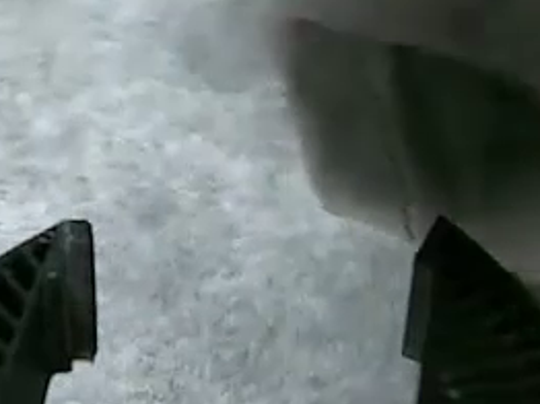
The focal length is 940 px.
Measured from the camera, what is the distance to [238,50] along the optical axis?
0.463 feet

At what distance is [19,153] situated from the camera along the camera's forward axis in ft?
0.48

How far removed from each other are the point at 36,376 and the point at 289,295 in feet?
0.21

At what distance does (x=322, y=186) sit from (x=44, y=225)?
0.05 metres

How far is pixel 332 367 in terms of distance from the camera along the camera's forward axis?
0.599 ft

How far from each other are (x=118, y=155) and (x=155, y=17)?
2.5 cm

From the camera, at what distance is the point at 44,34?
135mm

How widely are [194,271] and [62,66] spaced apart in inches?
1.79

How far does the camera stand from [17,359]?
10.5 centimetres

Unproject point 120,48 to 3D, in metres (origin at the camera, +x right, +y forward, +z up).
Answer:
(-0.022, 0.138, 0.023)

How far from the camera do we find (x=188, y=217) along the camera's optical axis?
158 millimetres

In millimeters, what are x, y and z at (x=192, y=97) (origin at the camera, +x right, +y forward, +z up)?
(-12, 145, 16)

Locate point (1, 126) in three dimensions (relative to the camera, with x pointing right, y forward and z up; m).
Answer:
(-0.042, 0.143, 0.011)

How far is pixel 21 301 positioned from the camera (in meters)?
0.12

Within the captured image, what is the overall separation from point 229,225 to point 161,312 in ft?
0.07

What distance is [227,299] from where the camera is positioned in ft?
0.56

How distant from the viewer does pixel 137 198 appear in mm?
155
